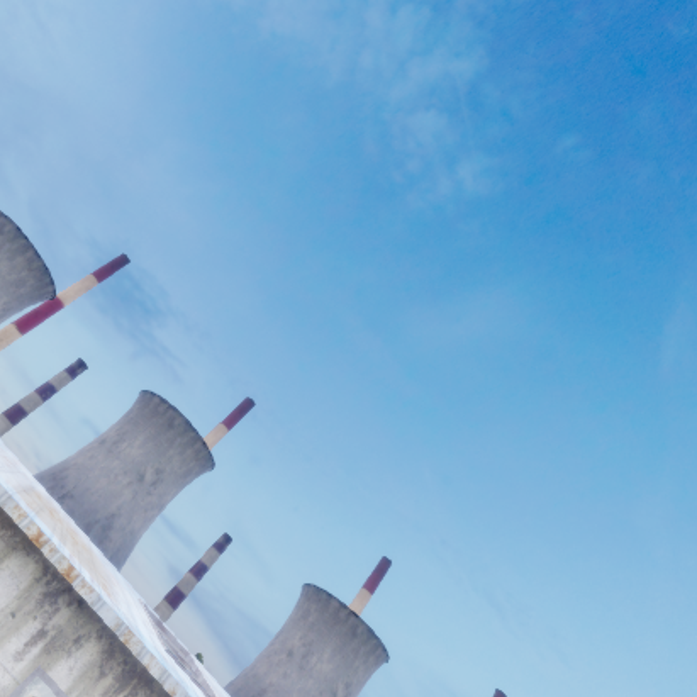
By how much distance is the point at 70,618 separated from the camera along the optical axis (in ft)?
26.2

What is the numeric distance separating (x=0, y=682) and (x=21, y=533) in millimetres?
1921

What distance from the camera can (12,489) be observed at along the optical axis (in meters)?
8.39

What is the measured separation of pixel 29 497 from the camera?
31.7 ft

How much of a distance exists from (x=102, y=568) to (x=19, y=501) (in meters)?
4.41

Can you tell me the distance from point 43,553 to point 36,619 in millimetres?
887

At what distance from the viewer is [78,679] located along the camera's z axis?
7.87 metres

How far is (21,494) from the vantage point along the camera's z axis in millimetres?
8886

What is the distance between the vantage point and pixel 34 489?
39.5 feet

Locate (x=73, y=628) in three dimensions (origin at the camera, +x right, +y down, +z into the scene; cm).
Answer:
(-417, 416, 799)

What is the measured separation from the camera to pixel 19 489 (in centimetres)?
926

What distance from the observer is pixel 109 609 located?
795 cm

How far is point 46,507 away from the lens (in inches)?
436

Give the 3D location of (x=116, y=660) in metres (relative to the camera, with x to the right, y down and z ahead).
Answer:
(-3.58, 4.69, 8.18)

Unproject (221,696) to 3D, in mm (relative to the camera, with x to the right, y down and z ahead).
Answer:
(-3224, 8394, 13545)
